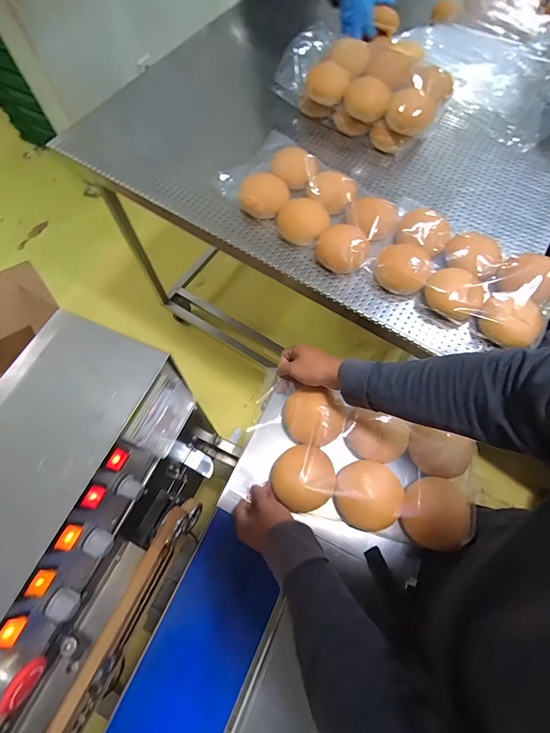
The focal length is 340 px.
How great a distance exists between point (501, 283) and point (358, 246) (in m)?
0.251

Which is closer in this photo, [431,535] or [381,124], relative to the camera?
[431,535]

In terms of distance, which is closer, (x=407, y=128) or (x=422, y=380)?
(x=422, y=380)

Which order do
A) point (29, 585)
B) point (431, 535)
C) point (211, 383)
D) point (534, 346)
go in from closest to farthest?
point (29, 585), point (431, 535), point (534, 346), point (211, 383)

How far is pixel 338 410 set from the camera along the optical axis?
55.1 centimetres

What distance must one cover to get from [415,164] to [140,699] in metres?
1.198

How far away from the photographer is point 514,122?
812 mm

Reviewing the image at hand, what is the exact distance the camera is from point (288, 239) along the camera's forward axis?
680 millimetres

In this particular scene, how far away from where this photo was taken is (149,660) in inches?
26.38

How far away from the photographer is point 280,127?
88.7cm

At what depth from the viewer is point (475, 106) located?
0.858 metres

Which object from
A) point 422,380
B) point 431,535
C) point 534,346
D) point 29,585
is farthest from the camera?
point 534,346

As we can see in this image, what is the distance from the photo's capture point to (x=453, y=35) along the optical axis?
90.5 cm

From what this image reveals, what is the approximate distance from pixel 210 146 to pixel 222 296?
0.597m

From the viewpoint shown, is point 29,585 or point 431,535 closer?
point 29,585

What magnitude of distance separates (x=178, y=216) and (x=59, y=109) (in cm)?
138.8

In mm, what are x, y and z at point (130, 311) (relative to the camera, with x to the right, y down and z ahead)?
(-631, -237, 1498)

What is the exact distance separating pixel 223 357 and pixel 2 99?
1917 millimetres

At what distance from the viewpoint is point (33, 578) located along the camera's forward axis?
0.977 feet

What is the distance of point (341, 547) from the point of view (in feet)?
1.712

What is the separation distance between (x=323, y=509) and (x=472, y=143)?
87.8cm

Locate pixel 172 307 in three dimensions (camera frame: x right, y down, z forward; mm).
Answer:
(-424, -246, 1426)

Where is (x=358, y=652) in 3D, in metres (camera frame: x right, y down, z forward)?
(0.079, 0.273, 0.328)
